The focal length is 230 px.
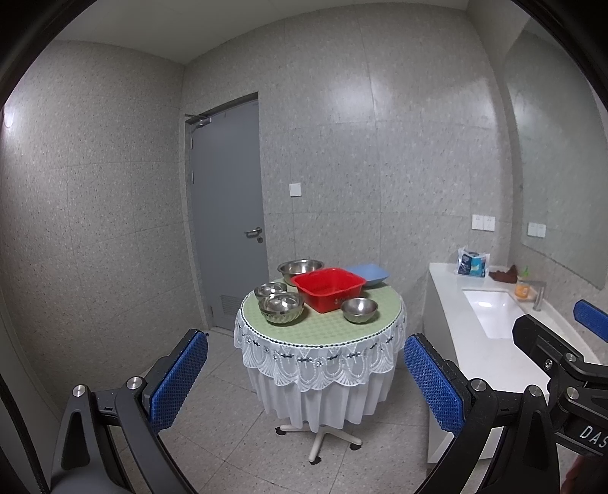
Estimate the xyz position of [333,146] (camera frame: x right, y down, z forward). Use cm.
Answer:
(17.0, -77.4, 137.1)

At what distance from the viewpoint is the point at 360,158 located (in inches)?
52.81

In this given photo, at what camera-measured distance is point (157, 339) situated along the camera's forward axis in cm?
187.9

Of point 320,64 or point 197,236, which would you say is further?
point 197,236

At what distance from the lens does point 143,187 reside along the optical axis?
156.5 centimetres

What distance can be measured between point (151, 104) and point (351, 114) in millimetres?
1624

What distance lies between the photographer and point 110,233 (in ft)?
4.488

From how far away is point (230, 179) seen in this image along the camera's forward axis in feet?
5.686

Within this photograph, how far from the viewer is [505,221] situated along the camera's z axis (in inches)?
42.97

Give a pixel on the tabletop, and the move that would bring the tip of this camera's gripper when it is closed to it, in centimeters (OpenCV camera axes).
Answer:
[323,327], offset (4.6, 11.4, 51.0)

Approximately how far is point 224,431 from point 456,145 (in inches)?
81.16

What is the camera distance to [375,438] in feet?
3.335

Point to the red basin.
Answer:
(330, 289)

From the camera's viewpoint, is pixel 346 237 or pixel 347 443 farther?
pixel 346 237

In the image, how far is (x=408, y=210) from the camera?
1.332 meters

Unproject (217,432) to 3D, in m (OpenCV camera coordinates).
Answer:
(-0.478, 0.867, 1.052)

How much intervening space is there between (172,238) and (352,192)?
5.200 ft

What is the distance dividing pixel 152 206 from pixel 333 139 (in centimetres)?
150.8

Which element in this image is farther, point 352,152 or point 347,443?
point 352,152
